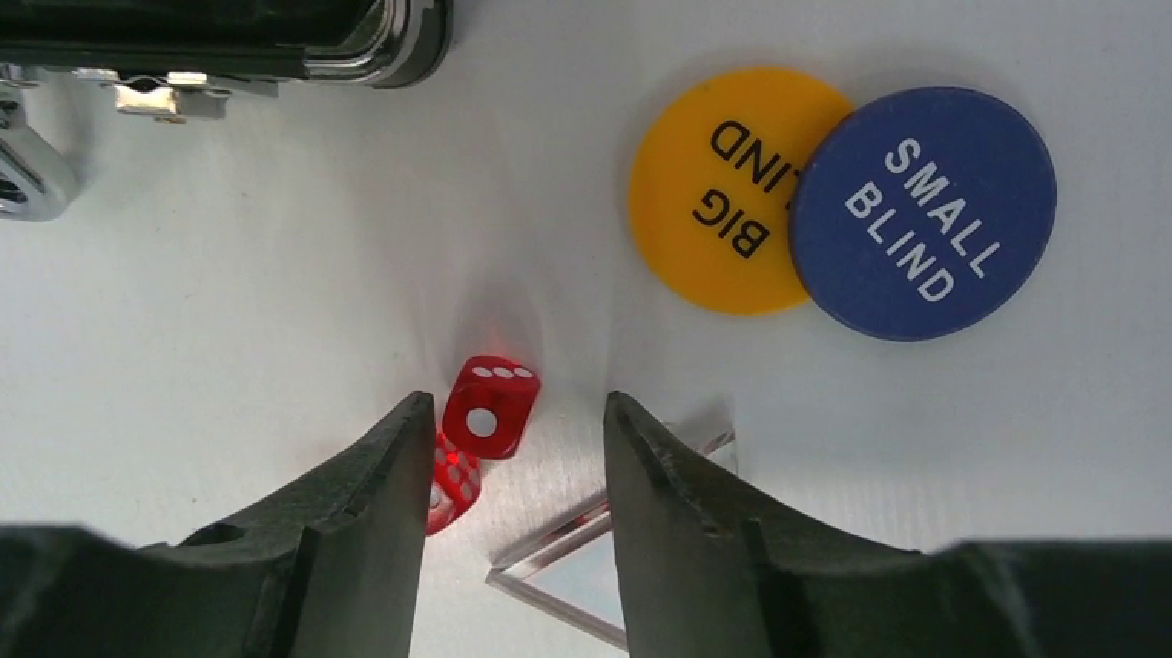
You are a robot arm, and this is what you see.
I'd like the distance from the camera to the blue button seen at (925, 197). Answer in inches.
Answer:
approx. 4.8 inches
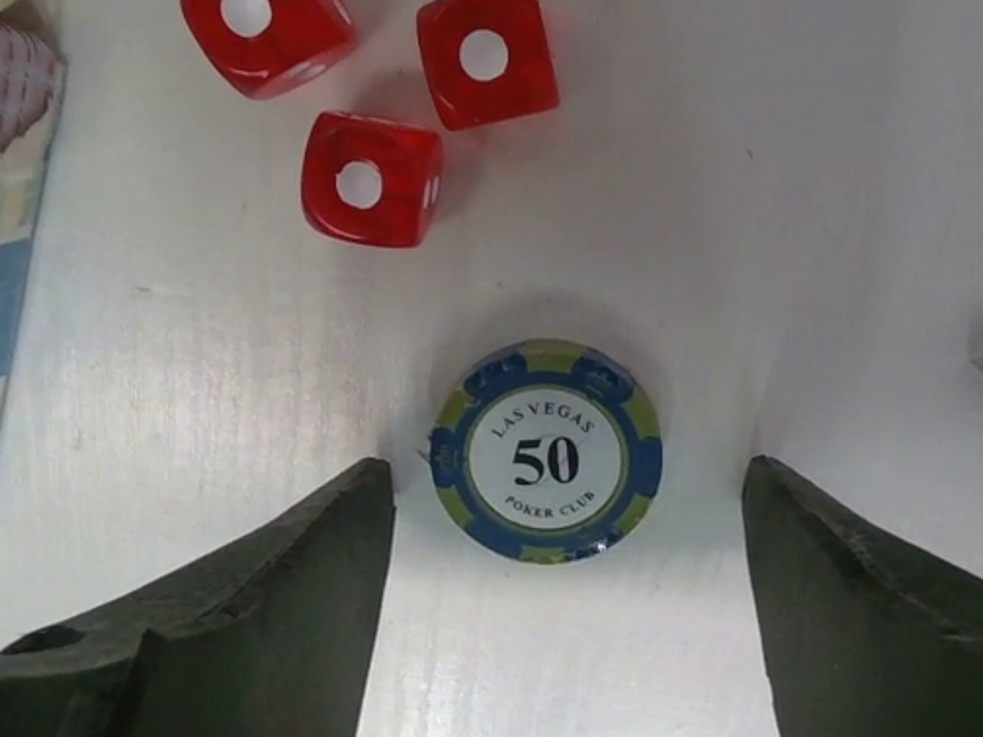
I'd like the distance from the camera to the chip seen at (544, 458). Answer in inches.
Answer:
approx. 5.8 inches
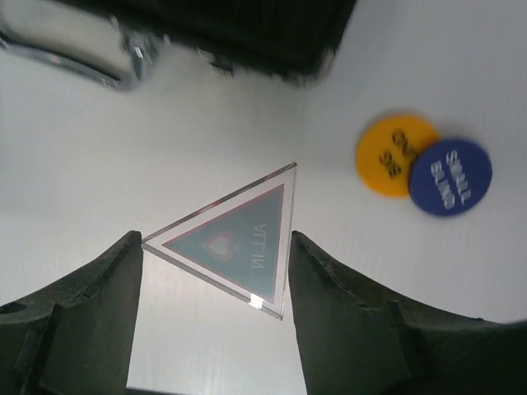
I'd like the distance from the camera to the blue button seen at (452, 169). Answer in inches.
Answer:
approx. 7.8 inches
